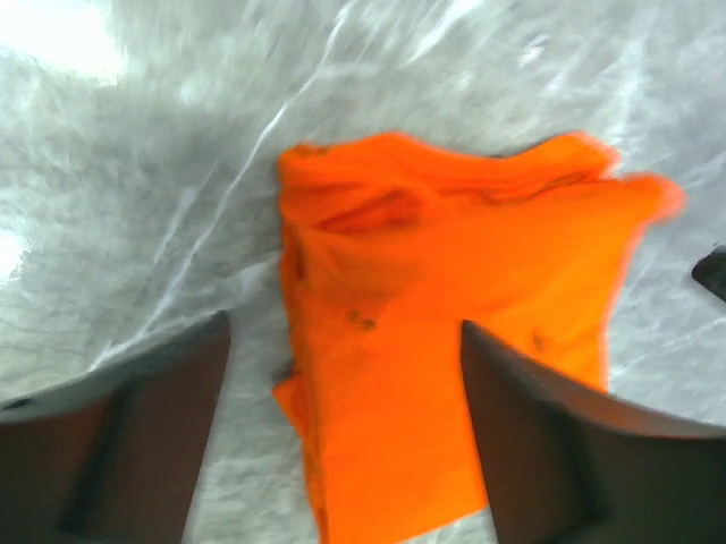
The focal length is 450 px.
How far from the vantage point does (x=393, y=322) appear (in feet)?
0.70

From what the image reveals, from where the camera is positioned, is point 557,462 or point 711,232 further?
point 711,232

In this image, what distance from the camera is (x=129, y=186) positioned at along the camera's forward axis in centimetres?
16.4

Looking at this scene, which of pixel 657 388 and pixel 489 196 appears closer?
pixel 489 196

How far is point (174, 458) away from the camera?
10.7 centimetres

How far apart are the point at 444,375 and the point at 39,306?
0.18 metres

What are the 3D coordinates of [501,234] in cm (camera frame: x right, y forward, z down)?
(7.3, 23.0, -2.1)

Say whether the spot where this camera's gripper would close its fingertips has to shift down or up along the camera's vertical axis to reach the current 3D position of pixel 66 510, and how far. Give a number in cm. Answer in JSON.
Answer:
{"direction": "down", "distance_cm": 2.0}

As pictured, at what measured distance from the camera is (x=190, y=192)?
174mm

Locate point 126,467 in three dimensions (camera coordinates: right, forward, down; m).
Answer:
(-0.046, 0.086, 0.038)

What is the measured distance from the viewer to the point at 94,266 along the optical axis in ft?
0.55

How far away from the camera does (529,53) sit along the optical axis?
232mm

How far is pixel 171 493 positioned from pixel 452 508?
199 millimetres

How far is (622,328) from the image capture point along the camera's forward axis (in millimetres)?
360

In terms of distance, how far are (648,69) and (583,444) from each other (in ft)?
1.00

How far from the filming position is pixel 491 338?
4.85 inches

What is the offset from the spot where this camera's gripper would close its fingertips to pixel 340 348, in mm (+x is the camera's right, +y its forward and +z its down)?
(-4, 56, 16)

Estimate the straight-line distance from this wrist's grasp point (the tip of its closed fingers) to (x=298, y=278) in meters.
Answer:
0.05

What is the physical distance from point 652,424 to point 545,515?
2.8 centimetres

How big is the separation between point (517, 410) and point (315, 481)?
16.0 cm

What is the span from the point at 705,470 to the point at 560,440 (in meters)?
0.03

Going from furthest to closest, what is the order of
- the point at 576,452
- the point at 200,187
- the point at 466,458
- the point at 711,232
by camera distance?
the point at 711,232, the point at 466,458, the point at 200,187, the point at 576,452

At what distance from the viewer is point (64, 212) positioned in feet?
0.51

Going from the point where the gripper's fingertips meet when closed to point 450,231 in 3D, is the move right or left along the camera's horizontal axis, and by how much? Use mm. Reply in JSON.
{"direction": "right", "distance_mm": 49}

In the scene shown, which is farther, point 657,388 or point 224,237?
point 657,388

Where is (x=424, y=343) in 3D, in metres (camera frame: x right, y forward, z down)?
(0.032, 0.228, 0.035)

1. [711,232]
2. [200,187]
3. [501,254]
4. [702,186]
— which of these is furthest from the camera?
[711,232]
